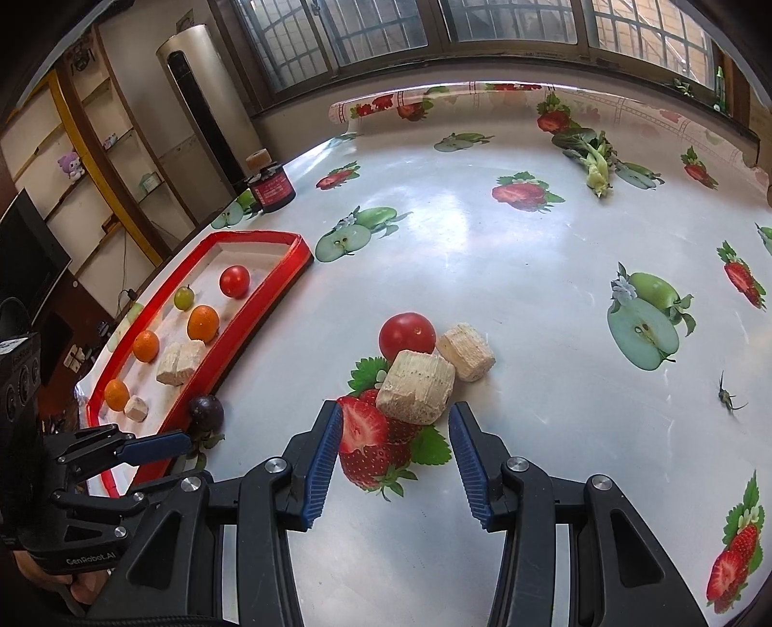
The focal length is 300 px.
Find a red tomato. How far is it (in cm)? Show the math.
Pixel: (406, 332)
Opposite edges: (378, 341), (433, 329)
Span in pixels = √((433 − 378)² + (341 − 329)²) = 56 px
Physical span ≈ 3.1 cm
Depth = focal length × physical span / span in pixels = 300 × 3.1 / 56 = 16.6 cm
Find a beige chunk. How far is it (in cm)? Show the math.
Pixel: (416, 388)
Opposite edges: (404, 421), (428, 354)
Span in pixels = √((428 − 404)² + (421 − 354)²) = 71 px
Physical span ≈ 3.5 cm
Depth = focal length × physical span / span in pixels = 300 × 3.5 / 71 = 14.8 cm
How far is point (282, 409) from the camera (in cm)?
18.2
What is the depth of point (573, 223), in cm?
21.5
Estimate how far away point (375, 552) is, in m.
0.118
